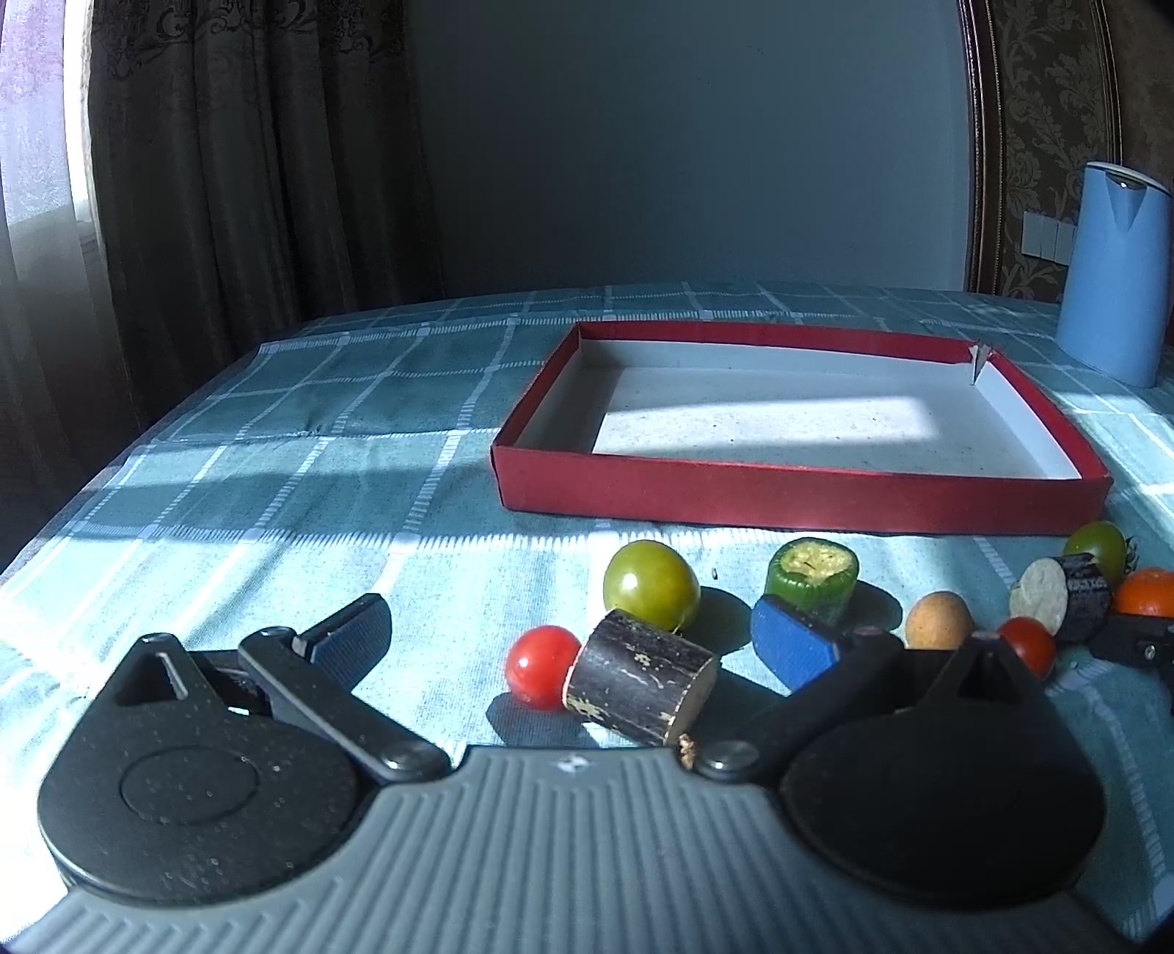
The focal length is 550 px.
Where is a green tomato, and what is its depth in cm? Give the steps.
Pixel: (651, 585)
Edge pixels: (607, 566), (700, 600)
Span in pixels = sqrt((700 - 607)**2 + (600 - 566)**2) = 99 px
Actual span ~ 3.2 cm
Distance from the camera = focal length * actual span / span in pixels = 550 * 3.2 / 99 = 17.8 cm
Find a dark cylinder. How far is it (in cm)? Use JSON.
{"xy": [640, 679], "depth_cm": 13.5}
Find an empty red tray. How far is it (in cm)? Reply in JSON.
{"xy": [800, 496], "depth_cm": 21.2}
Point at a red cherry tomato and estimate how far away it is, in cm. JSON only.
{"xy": [541, 665], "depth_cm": 15.3}
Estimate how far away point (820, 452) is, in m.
0.272
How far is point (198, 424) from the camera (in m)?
0.386
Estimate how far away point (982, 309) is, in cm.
52.6
